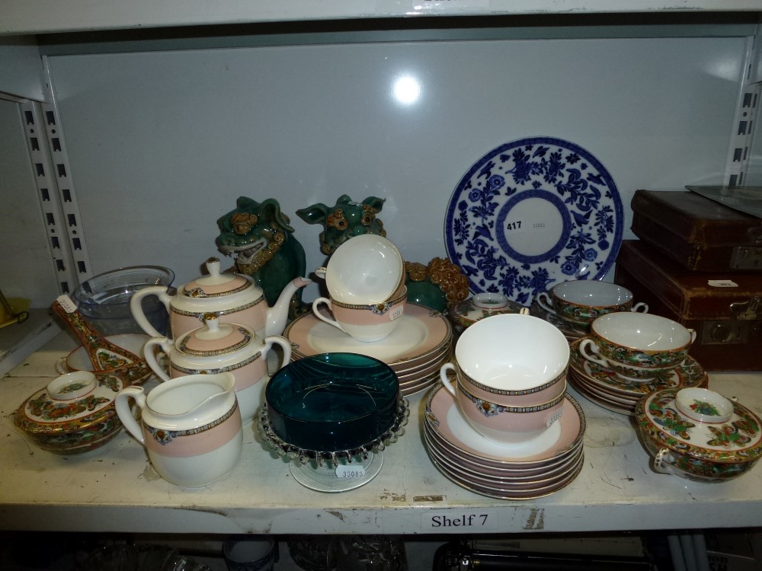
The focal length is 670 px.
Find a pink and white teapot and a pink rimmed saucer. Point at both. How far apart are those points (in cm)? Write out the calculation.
Pink and white teapot: at (219, 303), depth ≈ 75.7 cm
Pink rimmed saucer: at (390, 350), depth ≈ 79.8 cm
Gap across the image ≈ 20.2 cm
Depth gap = 79.8 - 75.7 = 4.1 cm
Total distance = sqrt(gap across the image^2 + depth gap^2) = sqrt(20.2^2 + 4.1^2) = 20.6 cm
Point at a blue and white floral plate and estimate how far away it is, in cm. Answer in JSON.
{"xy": [534, 218], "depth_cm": 94.9}
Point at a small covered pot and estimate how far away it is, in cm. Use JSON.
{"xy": [221, 358], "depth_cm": 68.9}
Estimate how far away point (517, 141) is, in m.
0.921
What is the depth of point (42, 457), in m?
0.703
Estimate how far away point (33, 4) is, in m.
0.632
